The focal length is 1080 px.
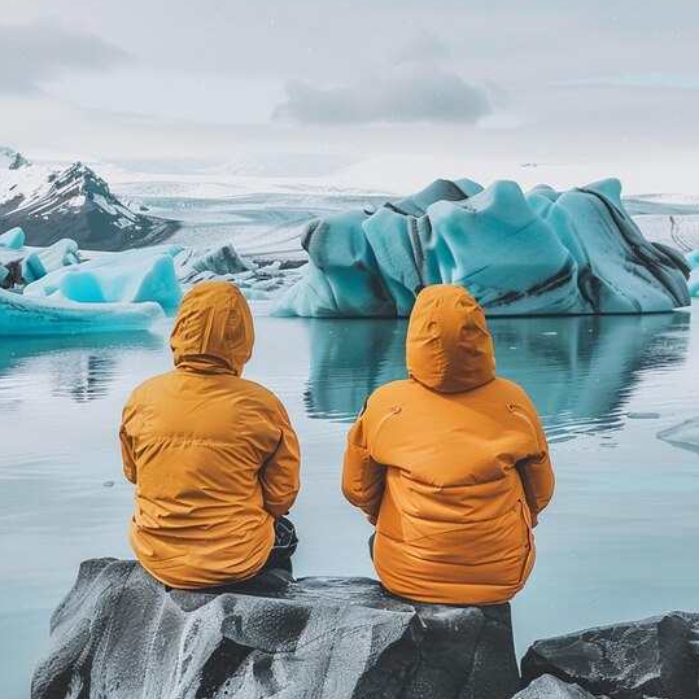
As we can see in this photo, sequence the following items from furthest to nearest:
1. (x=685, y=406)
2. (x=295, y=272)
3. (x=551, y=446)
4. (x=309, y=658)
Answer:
(x=295, y=272), (x=685, y=406), (x=551, y=446), (x=309, y=658)

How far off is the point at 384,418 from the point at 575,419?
3.45 metres

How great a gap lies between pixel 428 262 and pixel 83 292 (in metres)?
5.37

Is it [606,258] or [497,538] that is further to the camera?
[606,258]

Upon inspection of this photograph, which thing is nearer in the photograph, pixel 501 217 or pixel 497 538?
pixel 497 538

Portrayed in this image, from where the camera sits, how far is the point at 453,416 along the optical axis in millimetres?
2002

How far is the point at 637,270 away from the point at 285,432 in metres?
13.7

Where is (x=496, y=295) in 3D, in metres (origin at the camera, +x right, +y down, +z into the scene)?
(1.88, -0.70, 13.85)

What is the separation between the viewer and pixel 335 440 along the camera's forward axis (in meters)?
4.80

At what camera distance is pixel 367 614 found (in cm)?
193

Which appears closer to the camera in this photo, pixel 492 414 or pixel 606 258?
pixel 492 414

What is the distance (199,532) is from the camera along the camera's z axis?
2052 mm

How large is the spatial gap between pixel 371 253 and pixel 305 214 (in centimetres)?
3505

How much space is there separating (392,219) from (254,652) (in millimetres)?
12313

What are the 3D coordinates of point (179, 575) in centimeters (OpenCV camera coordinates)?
(-32, 43, 206)

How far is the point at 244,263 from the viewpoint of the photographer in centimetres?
2710

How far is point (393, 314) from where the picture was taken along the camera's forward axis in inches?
579

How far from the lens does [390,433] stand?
6.69 ft

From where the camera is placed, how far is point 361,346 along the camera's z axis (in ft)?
32.0

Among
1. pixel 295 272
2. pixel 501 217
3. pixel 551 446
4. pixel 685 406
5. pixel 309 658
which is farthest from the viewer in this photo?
pixel 295 272

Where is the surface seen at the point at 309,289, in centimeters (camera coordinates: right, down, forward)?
(-57, -84, 1519)

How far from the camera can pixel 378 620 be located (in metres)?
1.91

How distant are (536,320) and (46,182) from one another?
2112 inches
